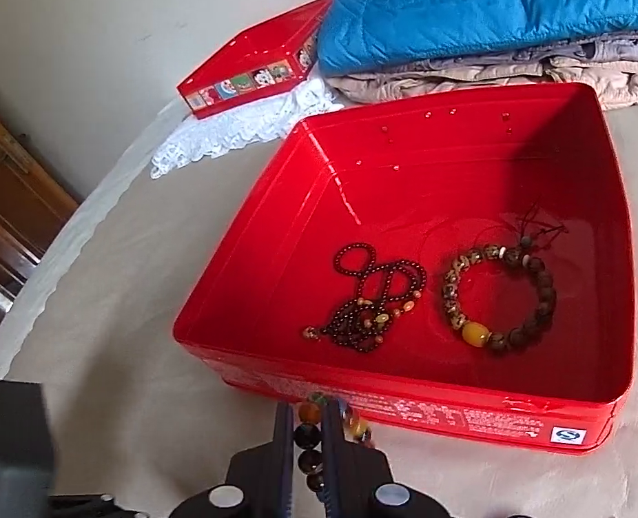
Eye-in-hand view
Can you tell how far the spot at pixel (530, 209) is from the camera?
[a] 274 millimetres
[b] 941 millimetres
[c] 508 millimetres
[a]
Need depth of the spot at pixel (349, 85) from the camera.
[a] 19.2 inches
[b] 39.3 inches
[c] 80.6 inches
[a]
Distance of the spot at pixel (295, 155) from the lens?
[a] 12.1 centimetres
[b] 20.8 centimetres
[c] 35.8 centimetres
[c]
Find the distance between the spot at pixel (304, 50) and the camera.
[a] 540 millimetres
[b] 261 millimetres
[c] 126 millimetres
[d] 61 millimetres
[a]
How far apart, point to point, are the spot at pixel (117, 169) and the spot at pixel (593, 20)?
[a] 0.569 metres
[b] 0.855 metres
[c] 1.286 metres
[b]
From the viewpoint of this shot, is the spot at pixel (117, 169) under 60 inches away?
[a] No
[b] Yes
[b]
